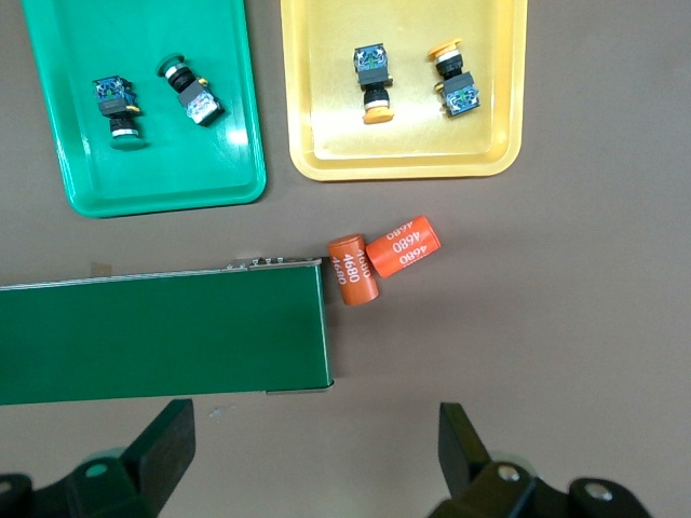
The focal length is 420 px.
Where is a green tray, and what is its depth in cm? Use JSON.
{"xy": [190, 166], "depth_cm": 52.4}
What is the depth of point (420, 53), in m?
0.483
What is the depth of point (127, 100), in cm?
48.9
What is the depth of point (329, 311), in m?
0.555
